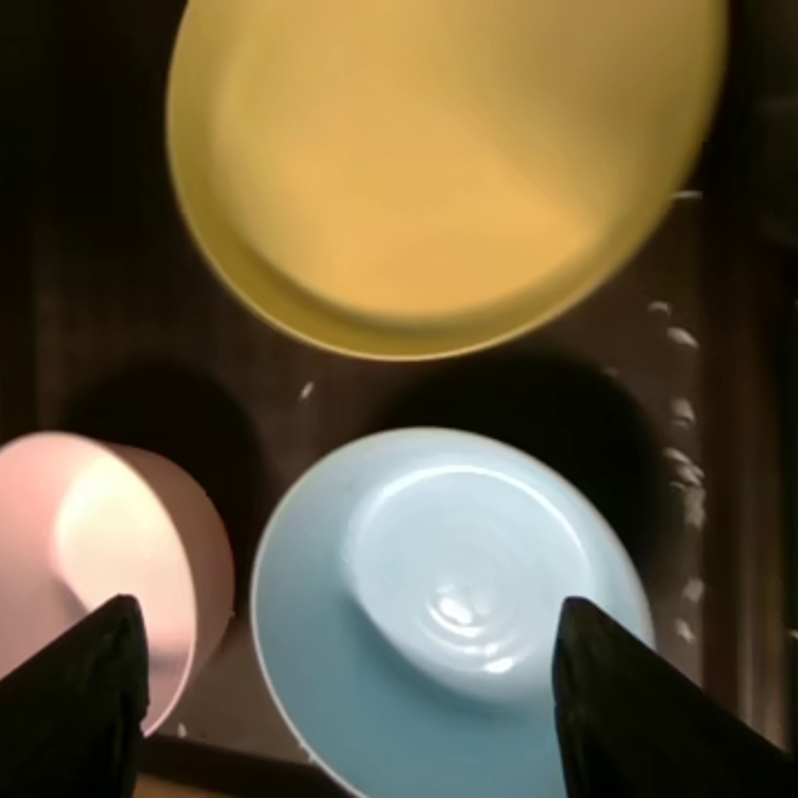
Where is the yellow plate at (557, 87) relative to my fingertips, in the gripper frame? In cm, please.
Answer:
right by 6.8 cm, up by 6.6 cm and forward by 18.1 cm
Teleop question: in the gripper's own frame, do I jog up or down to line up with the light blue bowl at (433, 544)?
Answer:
down
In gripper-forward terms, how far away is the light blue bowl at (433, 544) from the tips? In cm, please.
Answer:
13.6 cm
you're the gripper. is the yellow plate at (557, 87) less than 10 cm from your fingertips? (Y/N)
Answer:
N
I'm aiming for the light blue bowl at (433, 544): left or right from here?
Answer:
right
